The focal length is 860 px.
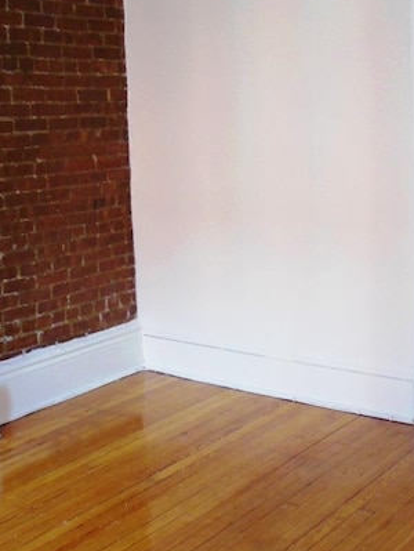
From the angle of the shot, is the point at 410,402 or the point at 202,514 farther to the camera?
the point at 410,402

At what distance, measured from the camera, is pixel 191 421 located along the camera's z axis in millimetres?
4355

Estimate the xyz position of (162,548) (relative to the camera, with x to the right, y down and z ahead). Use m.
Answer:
(-0.16, 0.97, 3.16)

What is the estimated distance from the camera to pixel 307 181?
4362 millimetres

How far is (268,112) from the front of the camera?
4.44 meters

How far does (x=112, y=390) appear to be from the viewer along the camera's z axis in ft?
16.1

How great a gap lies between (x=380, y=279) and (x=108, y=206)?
167cm

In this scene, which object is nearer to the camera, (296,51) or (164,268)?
(296,51)

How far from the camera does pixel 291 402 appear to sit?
4551 mm

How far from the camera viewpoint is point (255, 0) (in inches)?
172

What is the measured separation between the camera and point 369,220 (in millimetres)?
4173

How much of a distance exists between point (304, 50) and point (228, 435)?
6.32 ft

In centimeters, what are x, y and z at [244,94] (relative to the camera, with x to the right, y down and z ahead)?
(20, -96, 452)

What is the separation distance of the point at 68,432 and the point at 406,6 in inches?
102

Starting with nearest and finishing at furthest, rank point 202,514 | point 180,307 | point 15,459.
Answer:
point 202,514
point 15,459
point 180,307

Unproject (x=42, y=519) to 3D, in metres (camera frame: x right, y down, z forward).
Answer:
(-0.64, 0.94, 3.44)

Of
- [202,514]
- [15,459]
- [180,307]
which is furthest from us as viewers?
[180,307]

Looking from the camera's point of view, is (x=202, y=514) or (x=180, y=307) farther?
(x=180, y=307)

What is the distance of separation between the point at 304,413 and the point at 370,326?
0.56 meters

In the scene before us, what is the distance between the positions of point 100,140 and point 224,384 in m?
1.55

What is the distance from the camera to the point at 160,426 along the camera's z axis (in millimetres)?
4323

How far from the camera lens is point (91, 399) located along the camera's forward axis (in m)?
4.77

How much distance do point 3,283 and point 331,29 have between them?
2.08 meters
